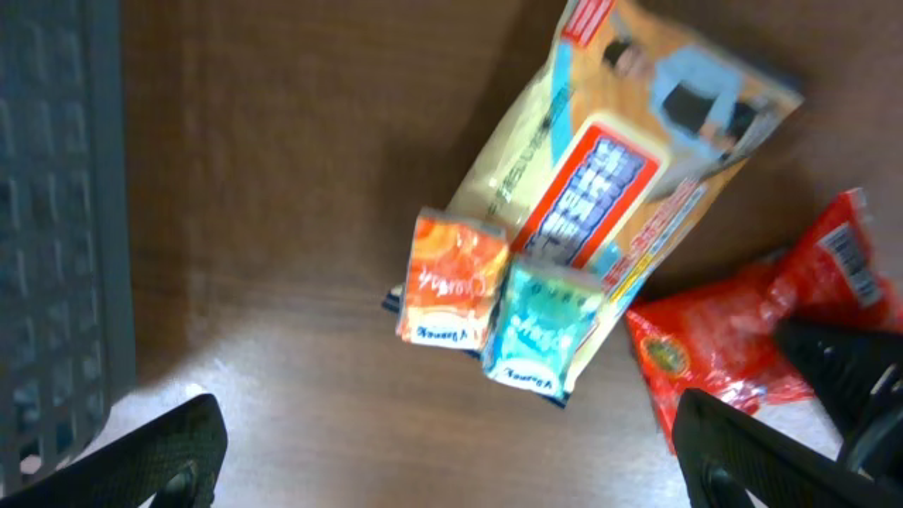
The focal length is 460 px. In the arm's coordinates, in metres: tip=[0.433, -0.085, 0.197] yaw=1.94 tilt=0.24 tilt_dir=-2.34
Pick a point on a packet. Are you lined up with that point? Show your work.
Packet: pixel (459, 247)
Going straight down, the gripper lands at: (481, 249)
Gap right in the picture ≈ -0.012 m
Gap up in the picture ≈ 0.002 m
Picture right, in the arm's axes = (cos(yaw), sin(yaw)) = (cos(1.94), sin(1.94)) = (-0.361, 0.933)
Picture up, in the arm's axes = (-sin(yaw), cos(yaw)) = (-0.933, -0.361)
Move = gap right × picture right + gap up × picture up = -0.012 × (-0.361, 0.933) + 0.002 × (-0.933, -0.361) = (0.002, -0.012) m
Target = tip + move = (0.433, -0.085) + (0.002, -0.012) = (0.435, -0.097) m
Length of the move = √(0.002² + (-0.012)²) = 0.012 m
Lined up (within 0.02 m)? 0.012 < 0.02, so yes
